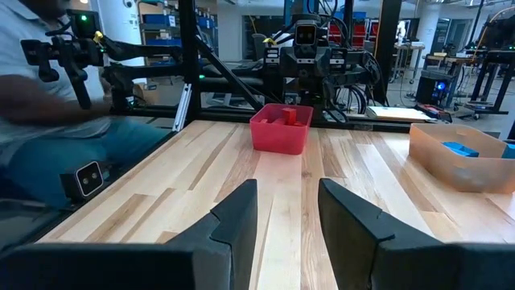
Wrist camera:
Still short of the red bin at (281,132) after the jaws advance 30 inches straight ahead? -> No.
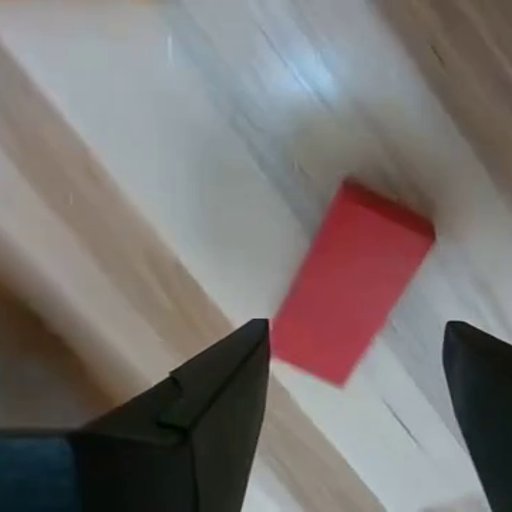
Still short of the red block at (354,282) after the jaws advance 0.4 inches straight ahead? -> Yes.
